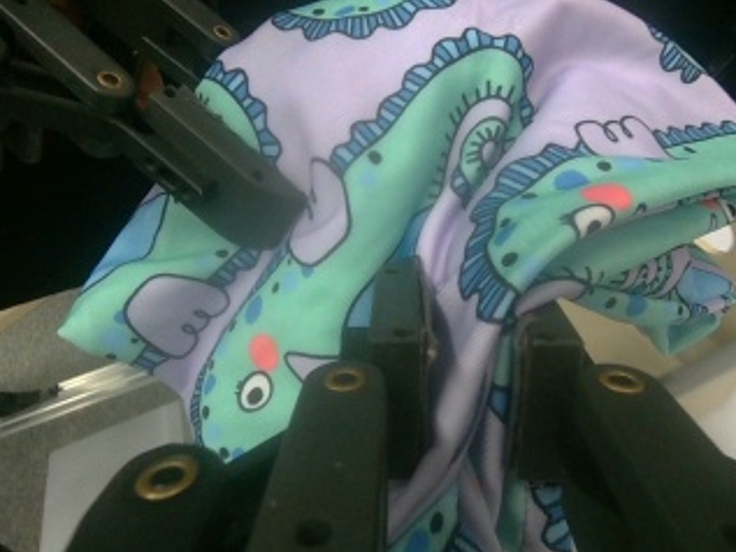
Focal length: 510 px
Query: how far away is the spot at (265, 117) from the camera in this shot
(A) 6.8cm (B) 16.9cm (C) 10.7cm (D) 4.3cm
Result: (C)
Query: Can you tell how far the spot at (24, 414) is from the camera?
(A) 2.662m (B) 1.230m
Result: (B)
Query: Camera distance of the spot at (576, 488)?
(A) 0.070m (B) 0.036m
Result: (A)
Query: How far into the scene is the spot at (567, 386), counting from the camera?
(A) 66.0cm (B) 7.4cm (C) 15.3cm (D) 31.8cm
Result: (B)
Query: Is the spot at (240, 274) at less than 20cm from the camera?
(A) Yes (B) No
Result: (A)
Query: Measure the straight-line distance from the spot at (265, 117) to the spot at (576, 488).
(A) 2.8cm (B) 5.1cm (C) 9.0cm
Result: (C)
